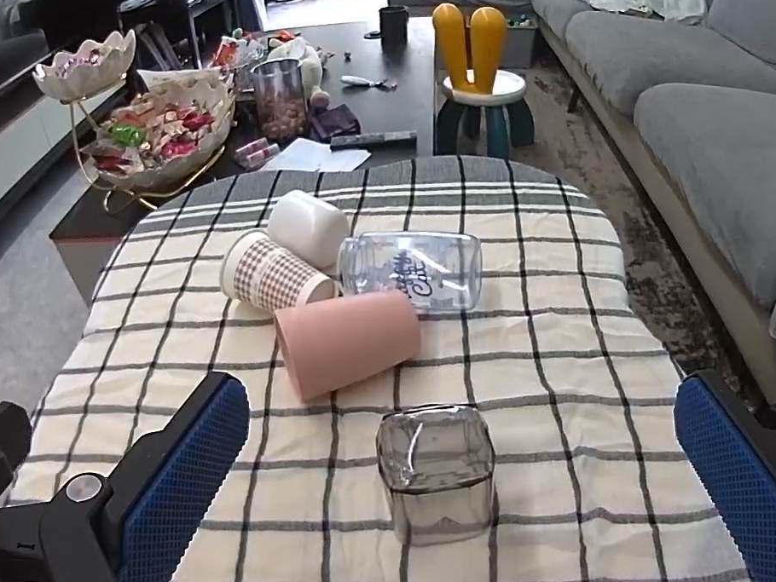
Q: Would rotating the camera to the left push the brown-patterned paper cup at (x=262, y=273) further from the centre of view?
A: no
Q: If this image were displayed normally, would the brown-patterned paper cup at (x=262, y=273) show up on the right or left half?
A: left
